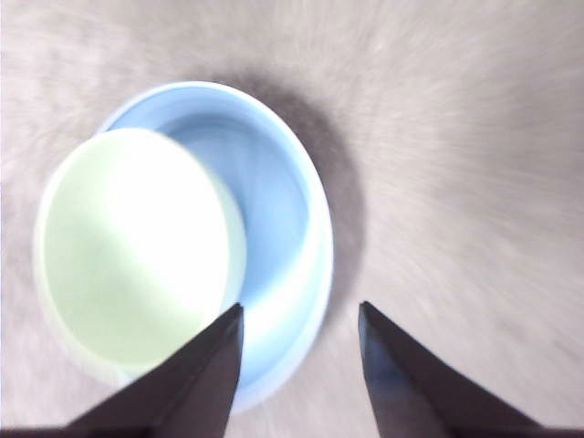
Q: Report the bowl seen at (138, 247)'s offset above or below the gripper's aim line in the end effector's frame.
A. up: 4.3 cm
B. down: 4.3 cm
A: B.
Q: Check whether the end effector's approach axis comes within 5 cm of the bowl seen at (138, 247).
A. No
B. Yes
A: A.
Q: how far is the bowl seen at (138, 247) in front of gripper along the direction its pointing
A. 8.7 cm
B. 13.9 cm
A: B.
